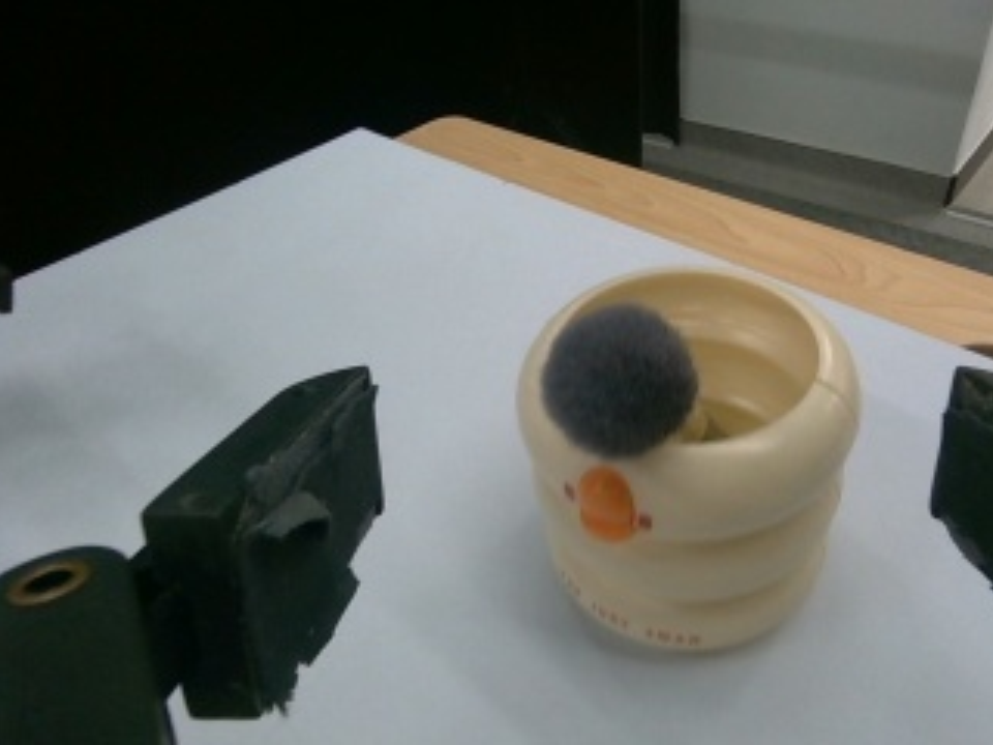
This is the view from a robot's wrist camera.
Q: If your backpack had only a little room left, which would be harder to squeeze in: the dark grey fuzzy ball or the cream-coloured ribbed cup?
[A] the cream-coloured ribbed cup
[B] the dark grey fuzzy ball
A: A
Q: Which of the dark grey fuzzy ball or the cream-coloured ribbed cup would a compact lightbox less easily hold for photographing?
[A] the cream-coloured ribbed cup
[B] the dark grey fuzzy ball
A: A
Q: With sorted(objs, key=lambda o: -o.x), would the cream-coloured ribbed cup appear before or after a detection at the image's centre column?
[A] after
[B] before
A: B
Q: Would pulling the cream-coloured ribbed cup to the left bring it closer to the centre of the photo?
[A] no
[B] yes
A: B
